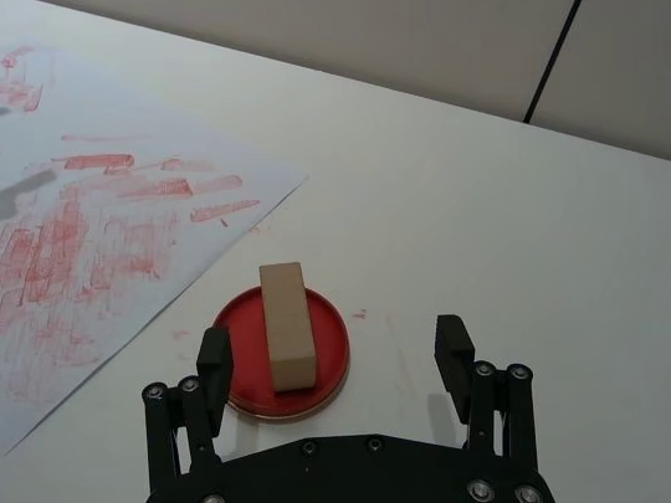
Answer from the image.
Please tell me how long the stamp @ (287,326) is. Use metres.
Somewhere around 0.055 m.
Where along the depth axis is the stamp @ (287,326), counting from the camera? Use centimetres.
It's roughly 20.1 cm from the lens.
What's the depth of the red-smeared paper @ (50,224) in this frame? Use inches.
Roughly 10.6 in from the viewpoint.
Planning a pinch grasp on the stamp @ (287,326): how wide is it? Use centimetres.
The stamp @ (287,326): about 1.8 cm.
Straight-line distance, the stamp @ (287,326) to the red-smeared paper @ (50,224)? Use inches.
About 6.2 in, straight-line.
